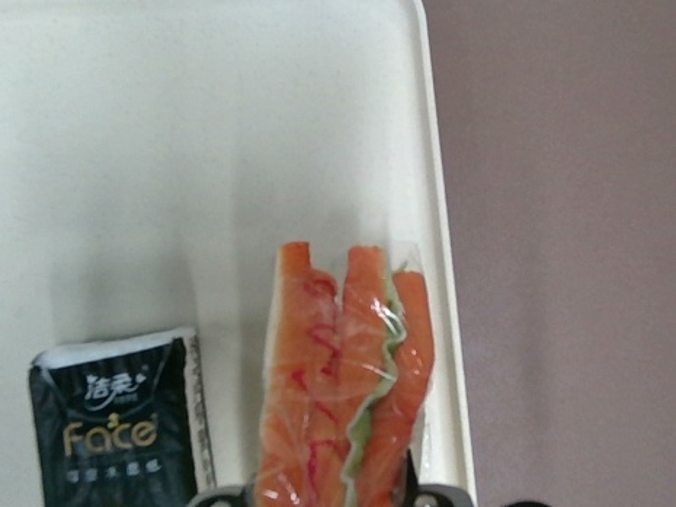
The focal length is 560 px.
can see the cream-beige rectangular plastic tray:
yes
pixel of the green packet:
not in frame
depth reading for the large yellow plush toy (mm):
not in this picture
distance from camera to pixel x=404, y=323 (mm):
142
